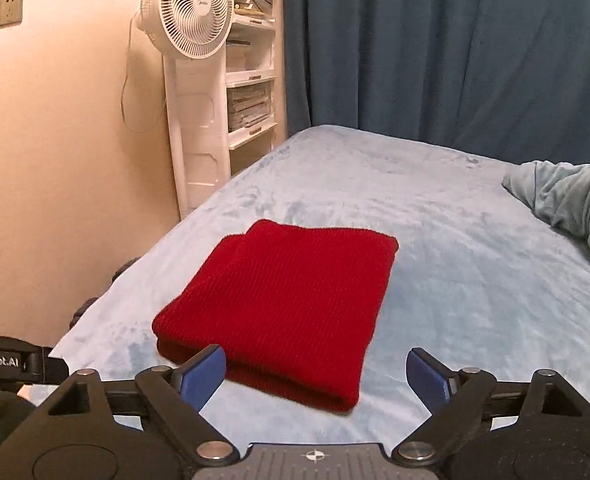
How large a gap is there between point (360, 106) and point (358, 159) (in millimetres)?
458

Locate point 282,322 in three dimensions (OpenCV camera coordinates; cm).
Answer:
(-1.6, 10.1, 41.0)

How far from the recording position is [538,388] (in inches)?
2.65

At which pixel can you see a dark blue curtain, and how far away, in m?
[479, 55], 1.130 m

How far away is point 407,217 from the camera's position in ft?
2.540

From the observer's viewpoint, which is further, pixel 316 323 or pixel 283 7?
pixel 283 7

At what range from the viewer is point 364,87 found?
1.390 metres

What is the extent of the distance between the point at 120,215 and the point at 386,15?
1291 millimetres

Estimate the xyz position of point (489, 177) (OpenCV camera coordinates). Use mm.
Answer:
(705, -242, 1093)

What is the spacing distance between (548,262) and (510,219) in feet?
0.687

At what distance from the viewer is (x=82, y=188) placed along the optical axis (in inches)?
34.61

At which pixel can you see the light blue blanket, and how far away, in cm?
(456, 246), 66.9 cm

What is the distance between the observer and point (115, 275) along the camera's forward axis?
1.050 metres

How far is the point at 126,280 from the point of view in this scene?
548 mm

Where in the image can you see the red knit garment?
(282,302)

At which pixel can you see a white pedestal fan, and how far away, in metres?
[195,5], 0.747 metres

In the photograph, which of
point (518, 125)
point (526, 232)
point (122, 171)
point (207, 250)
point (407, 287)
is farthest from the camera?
point (518, 125)

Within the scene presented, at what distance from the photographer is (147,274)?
56.5 cm

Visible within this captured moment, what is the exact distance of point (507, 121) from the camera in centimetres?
120.3

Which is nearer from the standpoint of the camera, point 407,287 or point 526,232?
point 407,287

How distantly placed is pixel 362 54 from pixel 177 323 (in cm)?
137.0
